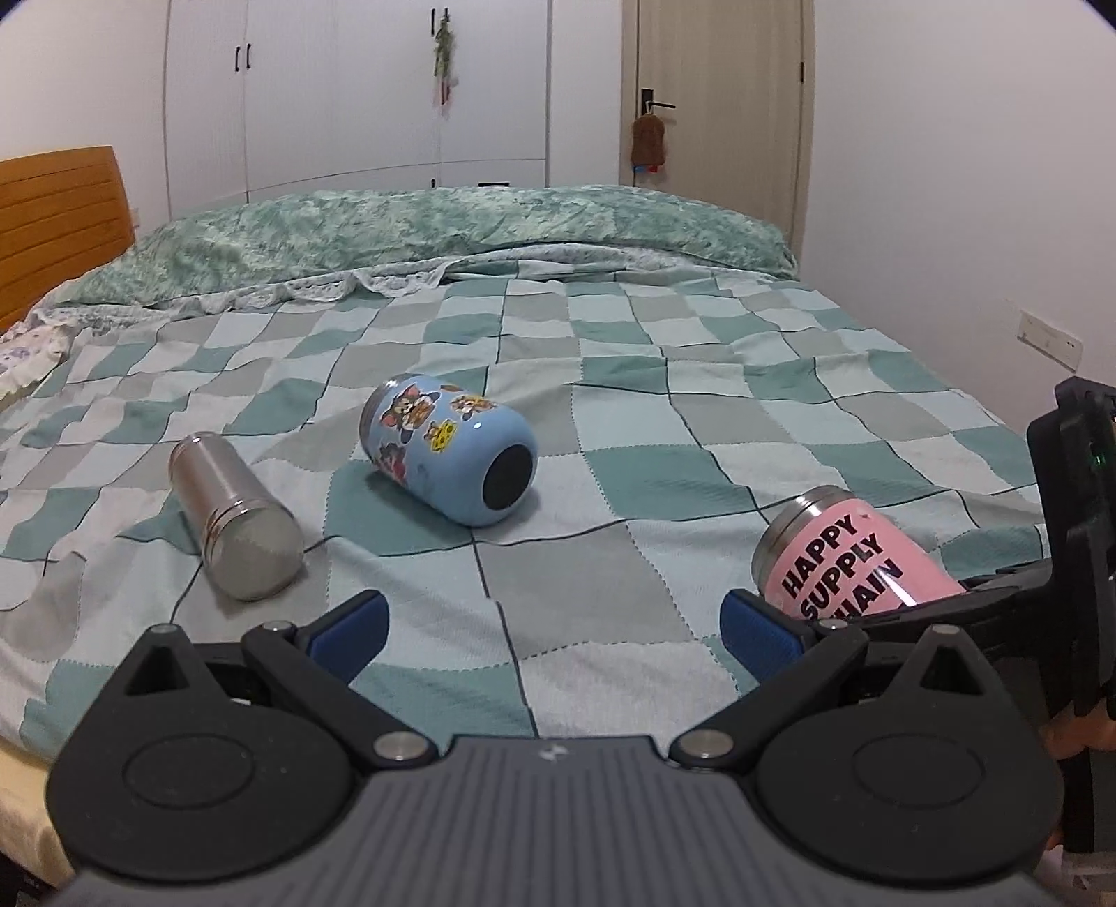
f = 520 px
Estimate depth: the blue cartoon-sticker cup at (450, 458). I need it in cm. 30.1 cm from the camera.
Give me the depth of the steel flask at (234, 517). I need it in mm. It's about 242 mm away.
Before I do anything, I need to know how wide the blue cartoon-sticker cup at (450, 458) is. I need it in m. Somewhere near 0.076 m.
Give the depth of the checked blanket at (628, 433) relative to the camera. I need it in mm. About 443 mm from the camera.
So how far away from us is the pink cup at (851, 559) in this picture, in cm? I'd say 20.7 cm.
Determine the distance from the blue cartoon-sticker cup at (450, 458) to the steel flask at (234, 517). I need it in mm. Straight line: 131 mm.
